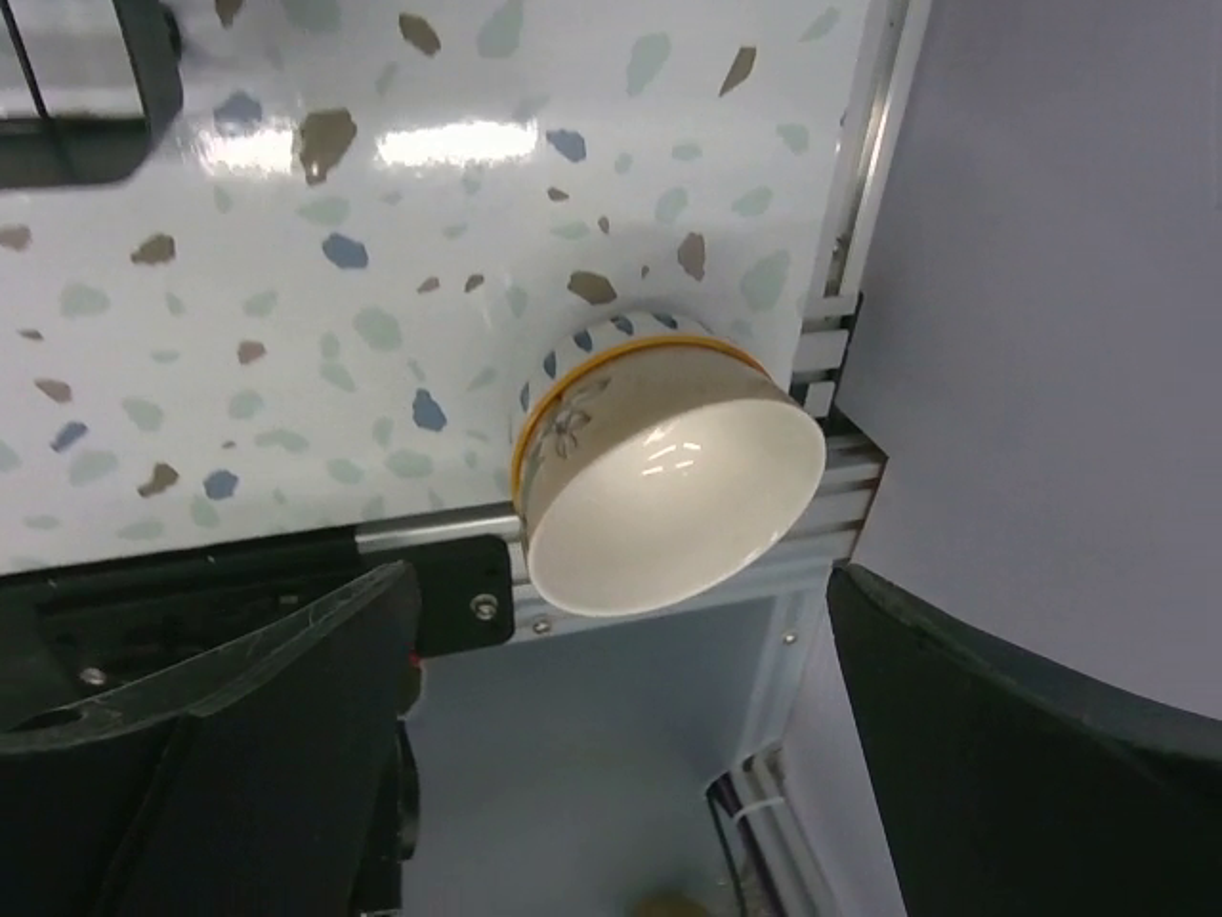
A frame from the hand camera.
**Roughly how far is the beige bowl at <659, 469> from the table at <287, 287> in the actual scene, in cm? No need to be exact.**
16 cm

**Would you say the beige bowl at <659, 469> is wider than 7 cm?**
Yep

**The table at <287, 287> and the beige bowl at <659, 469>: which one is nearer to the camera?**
The table

